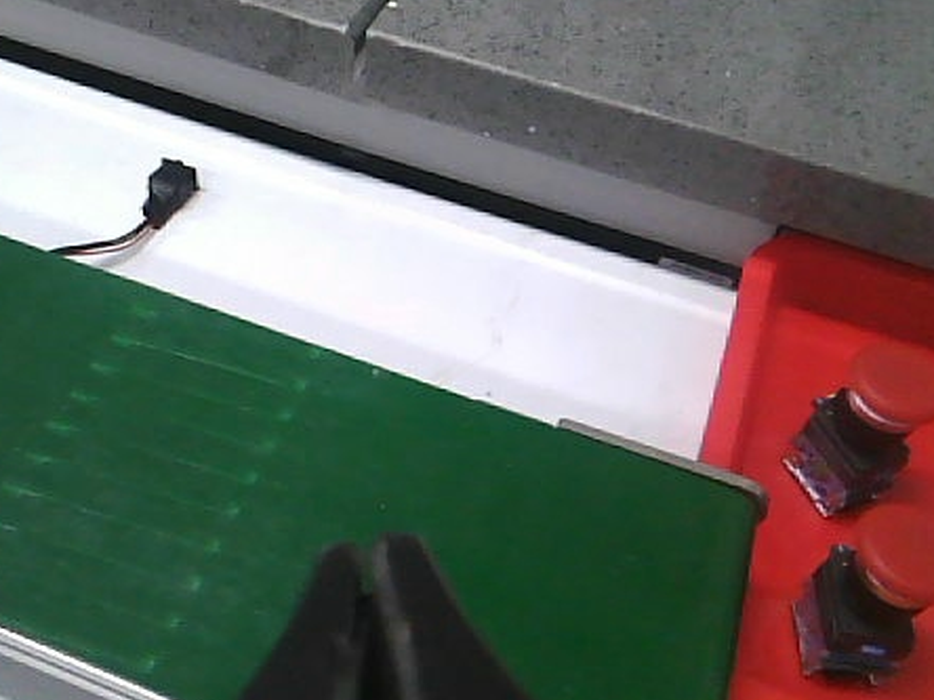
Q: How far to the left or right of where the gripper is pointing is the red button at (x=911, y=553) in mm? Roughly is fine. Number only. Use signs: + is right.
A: 178
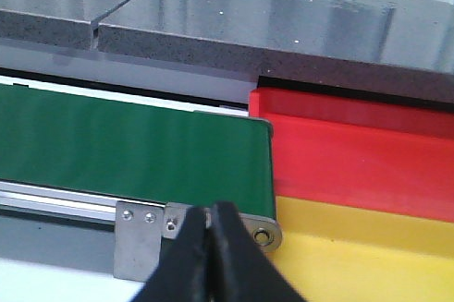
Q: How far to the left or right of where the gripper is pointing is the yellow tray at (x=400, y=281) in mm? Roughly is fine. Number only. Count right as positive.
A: 149
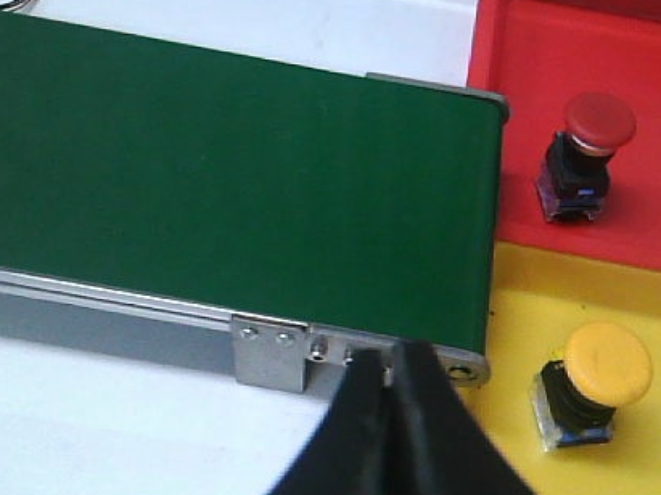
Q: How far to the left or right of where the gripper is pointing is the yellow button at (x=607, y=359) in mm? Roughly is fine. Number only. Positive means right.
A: 88
